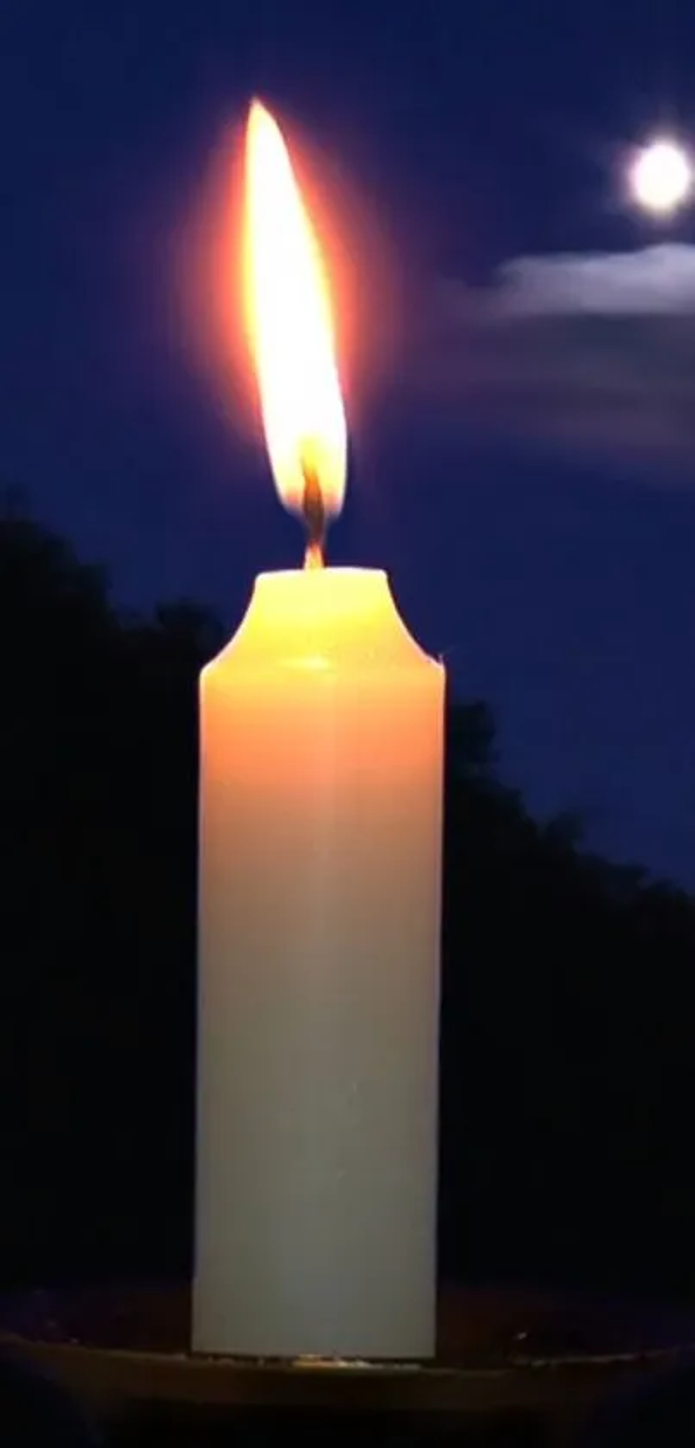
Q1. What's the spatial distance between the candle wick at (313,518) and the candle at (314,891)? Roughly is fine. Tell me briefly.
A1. ~4 centimetres

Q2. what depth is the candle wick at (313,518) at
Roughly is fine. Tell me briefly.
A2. Maybe 33 centimetres.

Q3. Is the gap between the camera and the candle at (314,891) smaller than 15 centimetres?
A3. Nope

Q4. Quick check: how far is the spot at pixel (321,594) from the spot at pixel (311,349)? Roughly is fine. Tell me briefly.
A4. Around 3 centimetres, point to point.

